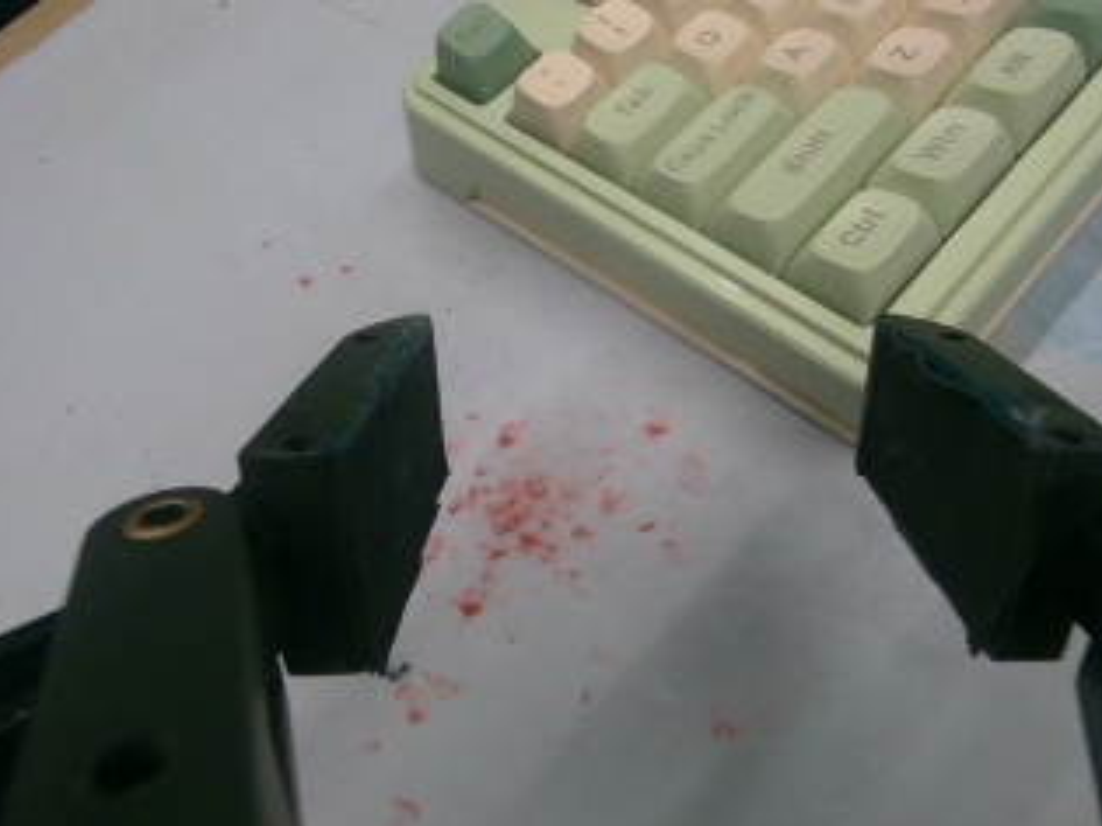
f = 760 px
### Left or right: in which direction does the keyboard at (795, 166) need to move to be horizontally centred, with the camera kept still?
Left.

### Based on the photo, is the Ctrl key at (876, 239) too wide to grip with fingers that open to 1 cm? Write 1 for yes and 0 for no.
1

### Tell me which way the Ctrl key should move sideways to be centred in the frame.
Left.

